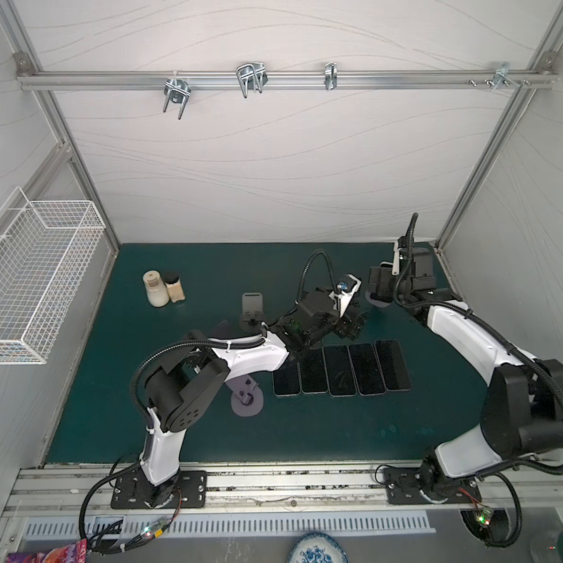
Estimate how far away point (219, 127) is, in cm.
93.7
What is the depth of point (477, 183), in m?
1.059
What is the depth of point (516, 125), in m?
0.917
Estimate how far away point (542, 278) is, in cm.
83.3
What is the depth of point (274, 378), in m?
0.912
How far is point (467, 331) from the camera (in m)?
0.555
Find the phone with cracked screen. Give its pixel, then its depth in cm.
(364, 358), 95.3 cm
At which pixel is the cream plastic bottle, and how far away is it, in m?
(158, 295), 1.053 m
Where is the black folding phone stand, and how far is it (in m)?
(309, 305), 0.676 m
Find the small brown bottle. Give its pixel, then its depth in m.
(173, 283), 1.010 m
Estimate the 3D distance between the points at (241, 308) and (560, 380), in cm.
69.4
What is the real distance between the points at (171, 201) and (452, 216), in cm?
94.6
